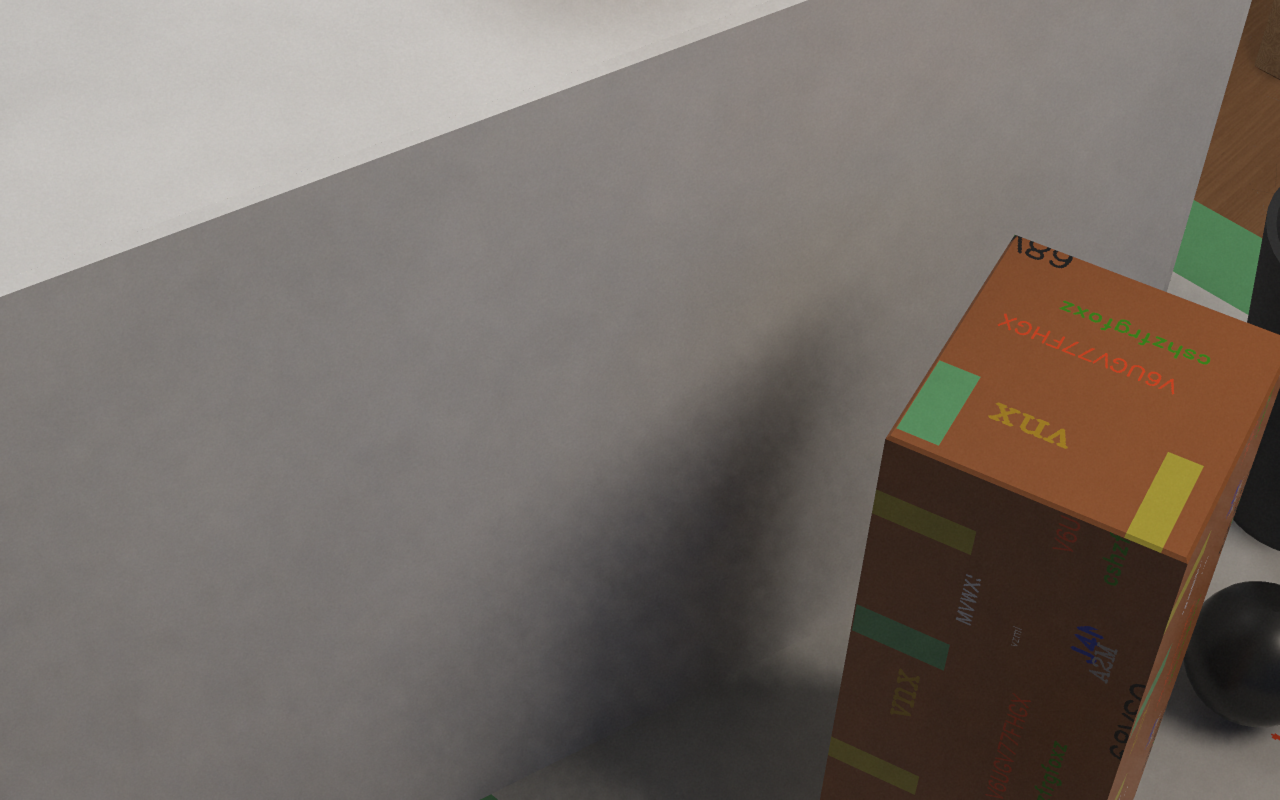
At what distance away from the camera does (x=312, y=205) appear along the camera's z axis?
48.1 centimetres

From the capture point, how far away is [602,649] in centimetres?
65.9

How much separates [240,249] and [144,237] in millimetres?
22

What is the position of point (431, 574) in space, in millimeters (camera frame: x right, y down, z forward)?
(-52, 43, 590)

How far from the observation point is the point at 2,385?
1.530 ft

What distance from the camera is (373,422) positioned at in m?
0.538

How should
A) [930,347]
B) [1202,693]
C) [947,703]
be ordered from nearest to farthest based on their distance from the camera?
[947,703]
[930,347]
[1202,693]

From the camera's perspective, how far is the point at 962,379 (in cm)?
53.4

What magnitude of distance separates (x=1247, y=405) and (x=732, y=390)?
0.137 metres

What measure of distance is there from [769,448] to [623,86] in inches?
6.16

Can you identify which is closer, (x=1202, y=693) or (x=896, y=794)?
(x=896, y=794)

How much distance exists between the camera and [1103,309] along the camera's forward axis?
21.71 inches

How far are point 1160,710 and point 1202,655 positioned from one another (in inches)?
2.40

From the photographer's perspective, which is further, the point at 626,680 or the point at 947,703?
the point at 626,680

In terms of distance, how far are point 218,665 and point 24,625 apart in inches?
2.39

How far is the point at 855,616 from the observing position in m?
0.568

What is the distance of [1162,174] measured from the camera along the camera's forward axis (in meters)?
0.658

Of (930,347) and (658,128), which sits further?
(930,347)

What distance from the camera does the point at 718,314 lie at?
1.918ft

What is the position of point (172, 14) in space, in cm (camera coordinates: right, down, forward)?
(-10.1, -8.3, 51.1)

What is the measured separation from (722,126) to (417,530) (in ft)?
0.407

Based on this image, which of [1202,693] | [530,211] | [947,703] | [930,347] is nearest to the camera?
[530,211]

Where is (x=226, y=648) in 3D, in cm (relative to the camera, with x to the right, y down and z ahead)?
(-9.8, 5.9, 56.3)
